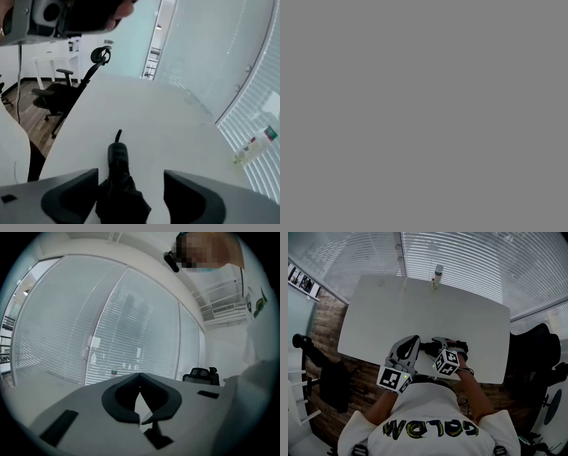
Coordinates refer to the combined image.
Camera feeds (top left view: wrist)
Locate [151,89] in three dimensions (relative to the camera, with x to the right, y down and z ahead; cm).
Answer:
(5.7, -12.0, 53.4)

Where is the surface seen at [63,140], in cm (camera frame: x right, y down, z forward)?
(-18.3, 6.4, 20.3)

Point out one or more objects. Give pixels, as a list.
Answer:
- umbrella [116, 159]

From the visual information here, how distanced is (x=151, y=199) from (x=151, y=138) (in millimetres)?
154

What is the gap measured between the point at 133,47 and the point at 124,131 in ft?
6.939

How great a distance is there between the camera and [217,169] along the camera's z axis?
239mm

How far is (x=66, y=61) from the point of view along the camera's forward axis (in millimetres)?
1091

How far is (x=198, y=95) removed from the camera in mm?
625

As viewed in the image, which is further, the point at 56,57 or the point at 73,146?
the point at 56,57

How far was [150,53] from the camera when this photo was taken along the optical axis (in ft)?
6.809

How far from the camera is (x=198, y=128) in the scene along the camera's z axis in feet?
1.223

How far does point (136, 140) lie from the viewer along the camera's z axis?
26.0cm

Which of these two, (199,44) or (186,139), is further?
(199,44)

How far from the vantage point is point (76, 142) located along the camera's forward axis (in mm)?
208

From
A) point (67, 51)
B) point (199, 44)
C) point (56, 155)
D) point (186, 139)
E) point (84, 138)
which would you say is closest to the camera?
point (56, 155)

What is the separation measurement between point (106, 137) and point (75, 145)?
2.97 inches

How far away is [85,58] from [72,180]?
1.858 meters

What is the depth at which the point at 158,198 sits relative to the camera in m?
0.160
